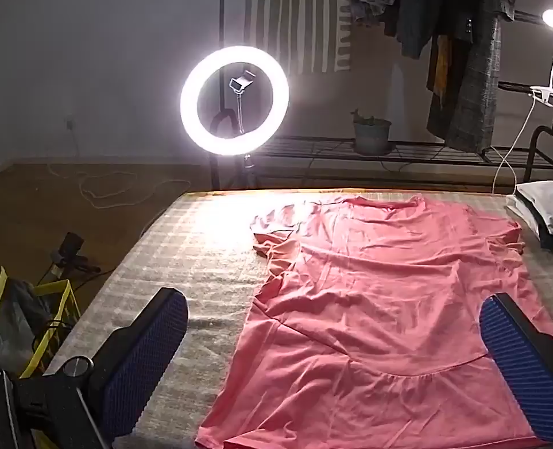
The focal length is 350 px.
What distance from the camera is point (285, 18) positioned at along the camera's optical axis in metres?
1.153

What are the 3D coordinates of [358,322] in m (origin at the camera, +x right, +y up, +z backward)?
(0.108, -0.135, -0.463)

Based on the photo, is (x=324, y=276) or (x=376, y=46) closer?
(x=324, y=276)

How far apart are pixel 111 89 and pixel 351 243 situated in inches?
72.53

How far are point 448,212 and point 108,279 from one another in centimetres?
69.8

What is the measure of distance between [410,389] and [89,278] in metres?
1.012

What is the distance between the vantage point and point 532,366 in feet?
0.230

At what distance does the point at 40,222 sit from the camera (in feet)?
4.644

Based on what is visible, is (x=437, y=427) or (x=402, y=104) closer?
(x=437, y=427)

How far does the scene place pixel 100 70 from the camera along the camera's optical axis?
1792 mm

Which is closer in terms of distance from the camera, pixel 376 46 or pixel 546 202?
pixel 546 202

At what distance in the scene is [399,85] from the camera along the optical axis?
5.153 feet

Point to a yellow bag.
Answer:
(13, 329)

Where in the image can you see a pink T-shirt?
(375, 318)

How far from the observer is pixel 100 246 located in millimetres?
1247

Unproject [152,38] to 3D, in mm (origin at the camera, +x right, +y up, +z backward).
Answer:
(-713, 980, -1655)

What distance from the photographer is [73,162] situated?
6.831 feet

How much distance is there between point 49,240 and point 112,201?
1.269 feet

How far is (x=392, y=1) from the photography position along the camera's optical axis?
0.850m

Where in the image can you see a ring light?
(234, 100)
